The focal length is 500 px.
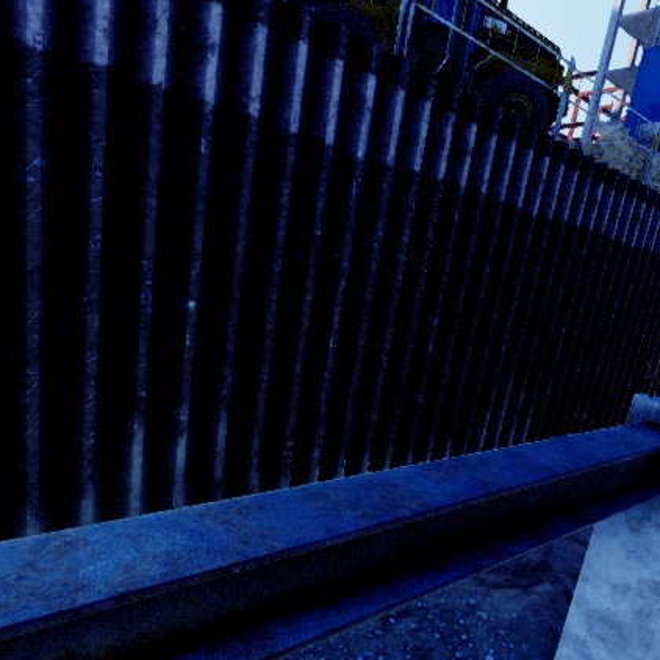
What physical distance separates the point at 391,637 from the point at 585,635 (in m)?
2.33

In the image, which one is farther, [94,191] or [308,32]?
[308,32]

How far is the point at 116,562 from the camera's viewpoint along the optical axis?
1190 mm

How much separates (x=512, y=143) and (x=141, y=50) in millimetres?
5625

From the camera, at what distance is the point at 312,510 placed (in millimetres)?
1578

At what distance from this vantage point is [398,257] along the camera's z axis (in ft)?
23.8

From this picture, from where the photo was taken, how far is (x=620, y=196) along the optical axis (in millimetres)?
10596

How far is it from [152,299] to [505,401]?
23.2 feet

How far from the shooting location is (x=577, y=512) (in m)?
2.67

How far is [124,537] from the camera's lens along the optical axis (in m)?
1.30

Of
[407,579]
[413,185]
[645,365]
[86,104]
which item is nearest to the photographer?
[407,579]

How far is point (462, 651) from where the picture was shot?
5458mm

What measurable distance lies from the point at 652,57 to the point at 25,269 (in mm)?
47658

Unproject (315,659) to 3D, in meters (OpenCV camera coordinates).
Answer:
(-0.16, 3.53, 4.99)

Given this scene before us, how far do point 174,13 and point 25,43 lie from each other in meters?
1.37

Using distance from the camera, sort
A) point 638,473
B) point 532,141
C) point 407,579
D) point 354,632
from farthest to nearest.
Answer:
point 532,141
point 354,632
point 638,473
point 407,579

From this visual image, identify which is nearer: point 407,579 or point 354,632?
point 407,579

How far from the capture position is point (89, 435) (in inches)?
203

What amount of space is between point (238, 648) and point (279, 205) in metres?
5.17

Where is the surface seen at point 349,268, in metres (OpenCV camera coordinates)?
(0.28, -0.79, 6.93)

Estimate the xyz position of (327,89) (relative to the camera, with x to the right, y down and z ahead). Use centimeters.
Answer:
(-2, -271, 612)

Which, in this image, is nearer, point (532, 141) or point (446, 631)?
point (446, 631)

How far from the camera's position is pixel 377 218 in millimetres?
6879
